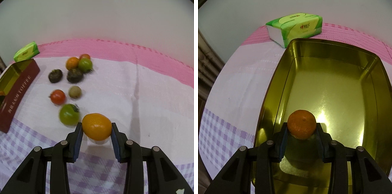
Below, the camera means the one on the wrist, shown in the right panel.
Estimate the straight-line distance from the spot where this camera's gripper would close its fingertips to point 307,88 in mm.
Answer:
60

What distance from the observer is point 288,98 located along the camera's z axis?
5.81 inches

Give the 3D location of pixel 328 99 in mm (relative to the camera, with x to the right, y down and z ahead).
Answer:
(53, 5, 138)

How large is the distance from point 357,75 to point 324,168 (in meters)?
0.175

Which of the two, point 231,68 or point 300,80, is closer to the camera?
point 300,80

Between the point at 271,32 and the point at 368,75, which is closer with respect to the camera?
the point at 368,75

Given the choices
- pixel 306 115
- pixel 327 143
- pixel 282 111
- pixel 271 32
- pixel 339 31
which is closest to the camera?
pixel 327 143

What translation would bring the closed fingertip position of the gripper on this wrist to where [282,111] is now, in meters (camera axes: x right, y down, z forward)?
(-0.027, -0.018, 0.011)

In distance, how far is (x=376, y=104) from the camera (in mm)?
119

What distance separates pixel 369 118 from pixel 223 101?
11.79 inches

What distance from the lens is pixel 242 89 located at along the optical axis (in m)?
0.172

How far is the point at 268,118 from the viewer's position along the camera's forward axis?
4.30 inches

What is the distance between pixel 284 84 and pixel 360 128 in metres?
0.144

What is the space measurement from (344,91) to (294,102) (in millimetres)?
87

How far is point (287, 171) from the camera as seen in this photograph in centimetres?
10.1

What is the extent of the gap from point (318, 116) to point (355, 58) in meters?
0.137

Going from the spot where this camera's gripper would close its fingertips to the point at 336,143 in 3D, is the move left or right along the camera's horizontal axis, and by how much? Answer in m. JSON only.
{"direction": "right", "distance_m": 0.028}

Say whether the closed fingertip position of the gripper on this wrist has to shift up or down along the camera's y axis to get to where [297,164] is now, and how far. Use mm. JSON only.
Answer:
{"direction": "down", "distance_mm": 55}

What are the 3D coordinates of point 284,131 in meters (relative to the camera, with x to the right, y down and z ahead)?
(-0.012, 0.036, 0.094)

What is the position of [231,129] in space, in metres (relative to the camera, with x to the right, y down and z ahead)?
(-0.126, 0.061, 0.139)

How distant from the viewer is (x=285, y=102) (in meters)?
0.145

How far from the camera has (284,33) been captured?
168mm

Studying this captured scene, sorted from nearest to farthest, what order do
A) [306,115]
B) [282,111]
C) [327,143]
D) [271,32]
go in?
1. [327,143]
2. [306,115]
3. [282,111]
4. [271,32]

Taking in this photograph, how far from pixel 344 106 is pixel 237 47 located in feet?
2.403

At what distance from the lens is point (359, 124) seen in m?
0.114

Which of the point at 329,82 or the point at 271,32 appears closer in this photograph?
the point at 329,82

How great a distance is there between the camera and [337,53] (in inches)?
5.96
